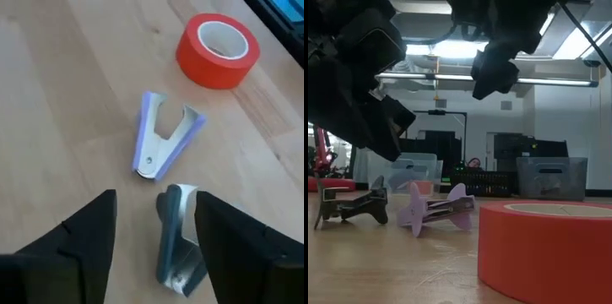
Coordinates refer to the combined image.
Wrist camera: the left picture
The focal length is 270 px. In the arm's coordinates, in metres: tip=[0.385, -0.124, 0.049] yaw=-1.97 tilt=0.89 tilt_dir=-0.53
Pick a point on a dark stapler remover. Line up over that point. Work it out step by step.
Dark stapler remover: pixel (177, 240)
Spot straight below the gripper: (131, 237)
Error right in the picture: about 0.018 m
Error up in the picture: about -0.007 m
Picture right, in the arm's axes = (cos(yaw), sin(yaw)) = (cos(-1.97), sin(-1.97)) = (-0.389, -0.921)
Picture up, in the arm's axes = (-sin(yaw), cos(yaw)) = (0.921, -0.389)
Move = error right * picture right + error up * picture up = 0.018 * (-0.389, -0.921) + (-0.007) * (0.921, -0.389) = (-0.013, -0.014) m
New position = tip + move = (0.385, -0.124) + (-0.013, -0.014) = (0.372, -0.138) m
Distance to move = sqrt((-0.013)^2 + (-0.014)^2) = 0.019 m
Lined up before the move (within 0.02 m)? 0.019 < 0.02, so yes
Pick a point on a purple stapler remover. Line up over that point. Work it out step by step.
Purple stapler remover: pixel (158, 139)
Spot straight below the gripper: (131, 237)
Error right in the picture: about 0.015 m
Error up in the picture: about 0.059 m
Picture right, in the arm's axes = (cos(yaw), sin(yaw)) = (cos(-1.97), sin(-1.97)) = (-0.389, -0.921)
Picture up, in the arm's axes = (-sin(yaw), cos(yaw)) = (0.921, -0.389)
Move = error right * picture right + error up * picture up = 0.015 * (-0.389, -0.921) + 0.059 * (0.921, -0.389) = (0.049, -0.037) m
New position = tip + move = (0.385, -0.124) + (0.049, -0.037) = (0.434, -0.161) m
Distance to move = sqrt(0.049^2 + (-0.037)^2) = 0.061 m
Lined up before the move (within 0.02 m)? 0.061 >= 0.02, so no
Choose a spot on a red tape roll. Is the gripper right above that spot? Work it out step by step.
Red tape roll: pixel (218, 51)
Spot straight below the gripper: (131, 237)
Error right in the picture: about 0.069 m
Error up in the picture: about 0.147 m
Picture right, in the arm's axes = (cos(yaw), sin(yaw)) = (cos(-1.97), sin(-1.97)) = (-0.389, -0.921)
Picture up, in the arm's axes = (-sin(yaw), cos(yaw)) = (0.921, -0.389)
Move = error right * picture right + error up * picture up = 0.069 * (-0.389, -0.921) + 0.147 * (0.921, -0.389) = (0.109, -0.121) m
New position = tip + move = (0.385, -0.124) + (0.109, -0.121) = (0.494, -0.245) m
Distance to move = sqrt(0.109^2 + (-0.121)^2) = 0.163 m
Lined up (within 0.02 m)? 0.163 >= 0.02, so no
